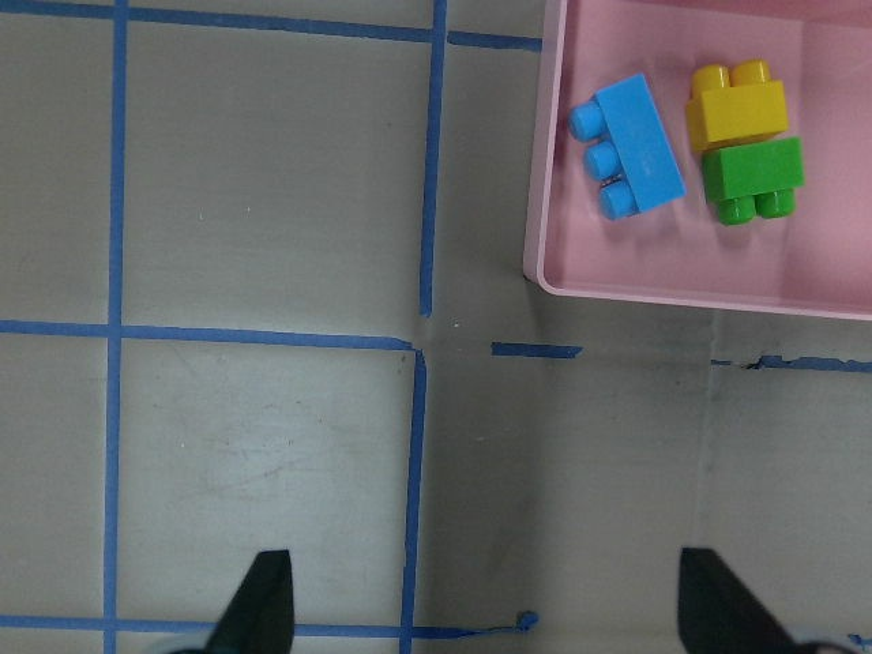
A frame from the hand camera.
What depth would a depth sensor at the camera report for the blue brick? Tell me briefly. 46.9 centimetres or so.
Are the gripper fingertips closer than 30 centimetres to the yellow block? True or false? False
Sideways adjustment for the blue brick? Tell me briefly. Approximately 12.9 centimetres to the right.
